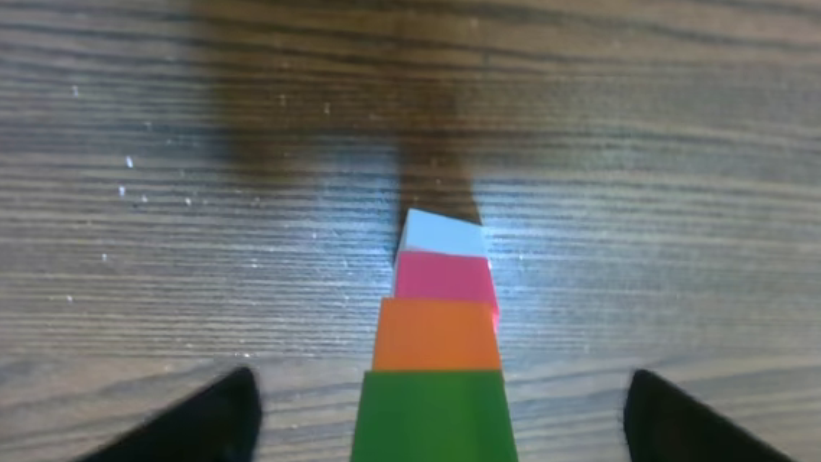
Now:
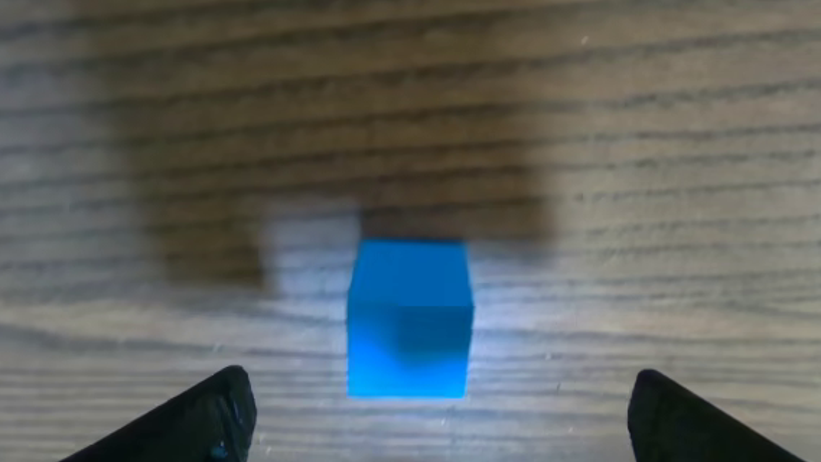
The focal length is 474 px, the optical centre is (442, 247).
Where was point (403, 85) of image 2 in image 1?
out of view
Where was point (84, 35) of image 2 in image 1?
out of view
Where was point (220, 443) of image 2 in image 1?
on the gripper
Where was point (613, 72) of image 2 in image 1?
out of view
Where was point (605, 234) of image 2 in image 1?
out of view
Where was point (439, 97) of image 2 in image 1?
out of view
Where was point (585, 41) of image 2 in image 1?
out of view
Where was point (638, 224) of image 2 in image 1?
out of view
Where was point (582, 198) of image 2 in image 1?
out of view
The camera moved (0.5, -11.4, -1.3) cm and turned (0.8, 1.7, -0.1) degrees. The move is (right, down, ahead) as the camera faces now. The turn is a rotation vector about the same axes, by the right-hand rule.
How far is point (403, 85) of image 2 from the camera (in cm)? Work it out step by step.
In image 1: out of view, so can't triangulate
Estimated depth ≈ 10.3 cm
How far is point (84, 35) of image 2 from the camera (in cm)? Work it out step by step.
In image 1: out of view, so can't triangulate
Estimated depth ≈ 9.8 cm
